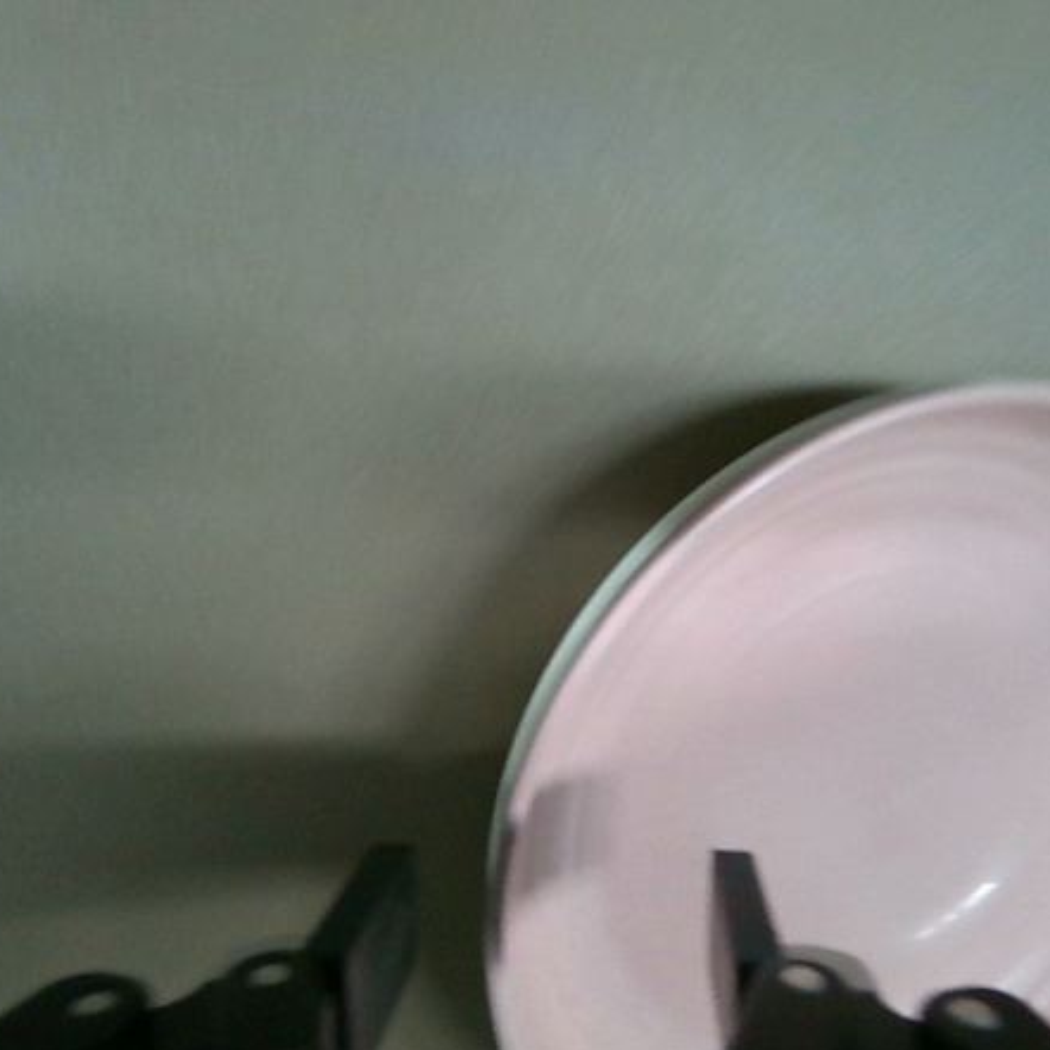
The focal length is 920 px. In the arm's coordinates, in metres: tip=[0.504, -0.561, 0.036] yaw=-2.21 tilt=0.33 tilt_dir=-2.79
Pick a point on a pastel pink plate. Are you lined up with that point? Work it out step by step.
Pastel pink plate: pixel (951, 659)
Going straight down, the gripper lands at: (535, 860)
Error right in the image ≈ 0.101 m
Error up in the image ≈ 0.027 m
Image right, in the arm's axes = (cos(yaw), sin(yaw)) = (cos(-2.21), sin(-2.21)) = (-0.597, -0.803)
Image up, in the arm's axes = (-sin(yaw), cos(yaw)) = (0.803, -0.597)
Move = error right × image right + error up × image up = 0.101 × (-0.597, -0.803) + 0.027 × (0.803, -0.597) = (-0.039, -0.097) m
Goal = tip + move = (0.504, -0.561) + (-0.039, -0.097) = (0.465, -0.658) m
Distance to move = √((-0.039)² + (-0.097)²) = 0.105 m
Lined up (within 0.02 m)? 0.105 ≥ 0.02, so no
